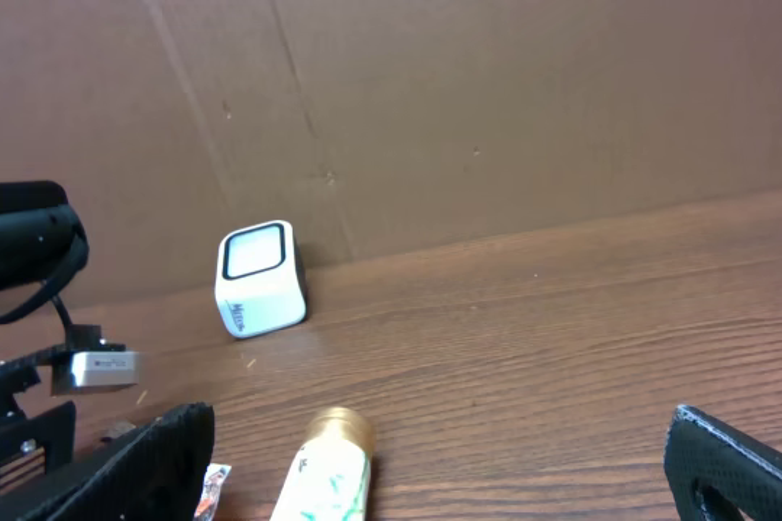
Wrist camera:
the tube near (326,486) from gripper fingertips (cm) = 20.6
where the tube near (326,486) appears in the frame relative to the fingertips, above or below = below
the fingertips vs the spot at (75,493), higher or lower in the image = higher
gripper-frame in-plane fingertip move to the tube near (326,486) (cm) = left 6.3, then down 15.8
